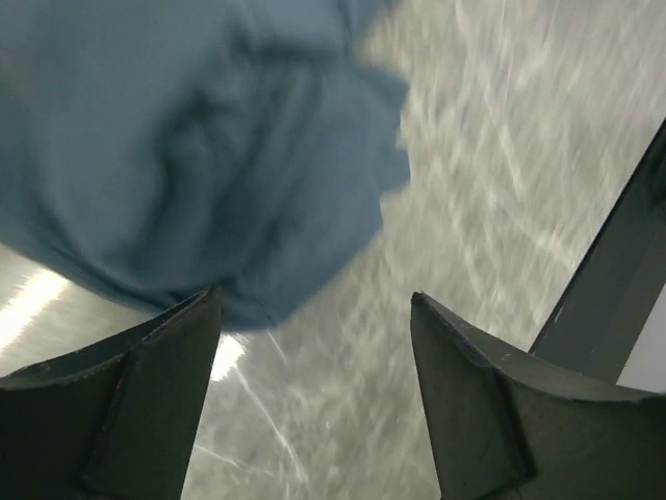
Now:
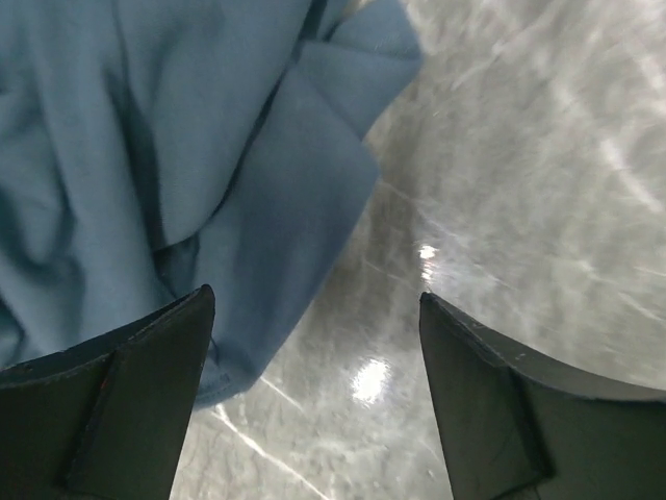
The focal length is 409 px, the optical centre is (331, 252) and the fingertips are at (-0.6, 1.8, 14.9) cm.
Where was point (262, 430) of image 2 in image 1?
[253, 371]
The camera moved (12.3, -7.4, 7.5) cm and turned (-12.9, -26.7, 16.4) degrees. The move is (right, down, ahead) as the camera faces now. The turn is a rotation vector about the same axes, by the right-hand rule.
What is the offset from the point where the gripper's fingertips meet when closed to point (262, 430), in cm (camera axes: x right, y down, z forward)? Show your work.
Same point in image 1: (253, 371)
Lens distortion: small
With the camera's turn undone = (253, 371) rotated by (12.9, 26.7, -16.4) degrees = (469, 267)
Parallax in x = 469 − 262 = 207 px
Pixels from centre = 469 − 331 = 138 px
Depth = (focal length × move right − pixels from centre × move ahead) / parallax = (409 × 12.3 − 138 × 7.5) / 207 = (5030.7 − 1035) / 207 = 3995.7 / 207 = 19.3 cm
Right of the camera = (x − centre x) × depth / focal length = (262 − 331) × 19.3 / 409 = -3.3 cm
Down from the camera = (y − centre y) × depth / focal length = (430 − 252) × 19.3 / 409 = 8.4 cm
From the fingertips = (right, down, depth) − fingertips = (-3.3, 8.4, 19.3) − (-0.6, 1.8, 14.9) = (-2.7, 6.6, 4.4) cm
Would closing now pinch that exact spot? no
